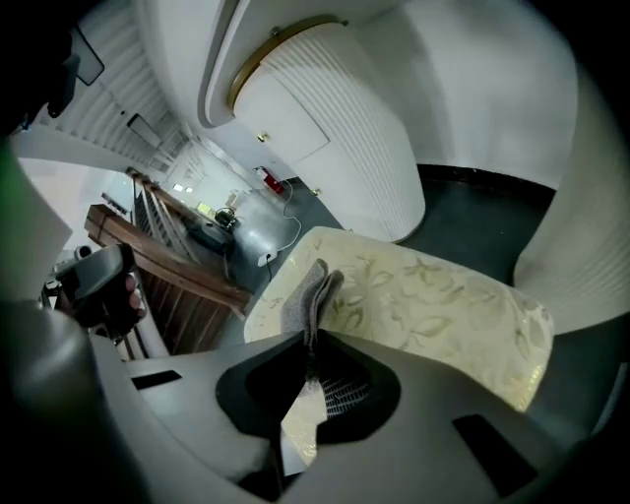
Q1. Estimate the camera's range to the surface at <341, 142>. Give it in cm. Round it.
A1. Close to 29 centimeters.

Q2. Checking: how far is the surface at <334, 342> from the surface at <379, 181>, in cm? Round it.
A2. It's about 42 centimeters.

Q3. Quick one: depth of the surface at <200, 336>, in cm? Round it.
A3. Roughly 111 centimeters from the viewpoint.

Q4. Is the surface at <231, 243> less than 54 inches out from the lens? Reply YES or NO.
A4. NO

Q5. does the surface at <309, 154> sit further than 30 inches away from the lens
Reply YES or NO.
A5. NO

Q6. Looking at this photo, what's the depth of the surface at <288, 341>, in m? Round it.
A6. I'd say 0.09 meters.

